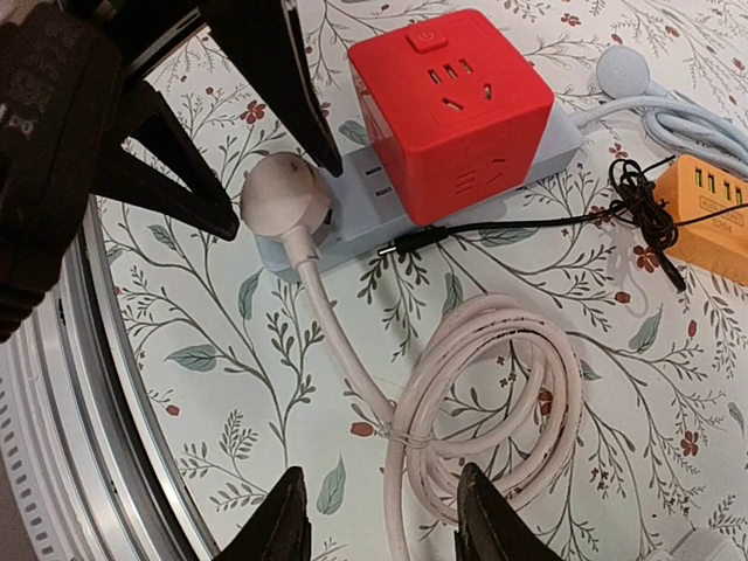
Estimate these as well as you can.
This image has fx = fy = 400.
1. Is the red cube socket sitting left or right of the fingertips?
right
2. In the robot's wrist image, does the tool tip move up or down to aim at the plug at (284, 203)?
up
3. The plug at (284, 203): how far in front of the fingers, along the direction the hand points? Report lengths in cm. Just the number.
8.6
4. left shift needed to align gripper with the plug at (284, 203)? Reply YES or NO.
YES
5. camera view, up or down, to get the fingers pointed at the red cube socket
up
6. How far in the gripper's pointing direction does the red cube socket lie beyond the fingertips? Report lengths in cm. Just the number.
7.0
